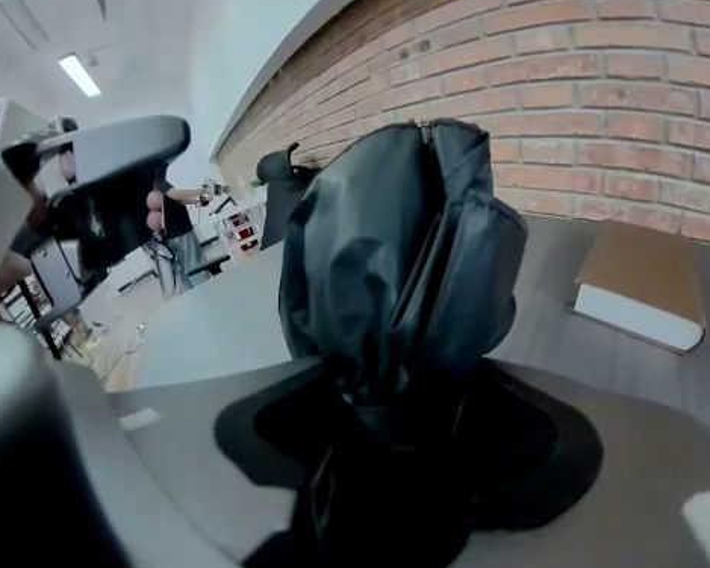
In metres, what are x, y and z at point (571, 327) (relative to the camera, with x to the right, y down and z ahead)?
(0.232, 0.060, 0.184)

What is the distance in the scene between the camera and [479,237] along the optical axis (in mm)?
56

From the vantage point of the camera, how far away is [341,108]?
680 mm

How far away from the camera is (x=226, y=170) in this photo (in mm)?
2647

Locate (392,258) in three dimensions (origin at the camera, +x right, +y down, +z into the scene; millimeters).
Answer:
(11, -8, 69)

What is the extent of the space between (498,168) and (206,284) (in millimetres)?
780

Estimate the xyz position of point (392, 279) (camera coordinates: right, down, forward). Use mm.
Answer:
(11, -1, 70)

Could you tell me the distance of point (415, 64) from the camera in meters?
0.40

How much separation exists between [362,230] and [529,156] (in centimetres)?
51.0

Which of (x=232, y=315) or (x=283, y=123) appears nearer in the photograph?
(x=232, y=315)

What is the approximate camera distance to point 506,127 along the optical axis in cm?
34.1

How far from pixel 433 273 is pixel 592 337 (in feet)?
0.83

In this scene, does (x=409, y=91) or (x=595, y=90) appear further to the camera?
(x=409, y=91)

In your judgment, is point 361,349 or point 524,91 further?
point 524,91

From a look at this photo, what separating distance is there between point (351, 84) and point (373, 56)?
12.9cm

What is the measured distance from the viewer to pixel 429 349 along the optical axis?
69 millimetres

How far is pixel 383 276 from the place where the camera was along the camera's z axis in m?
0.07

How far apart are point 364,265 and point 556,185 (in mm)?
515

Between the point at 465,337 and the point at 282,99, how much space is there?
1.34 m

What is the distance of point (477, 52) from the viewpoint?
0.921 feet

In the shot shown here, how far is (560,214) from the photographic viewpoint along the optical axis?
1.142 feet

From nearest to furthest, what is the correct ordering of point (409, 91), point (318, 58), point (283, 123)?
point (409, 91) < point (318, 58) < point (283, 123)

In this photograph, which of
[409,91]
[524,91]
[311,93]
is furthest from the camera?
[311,93]
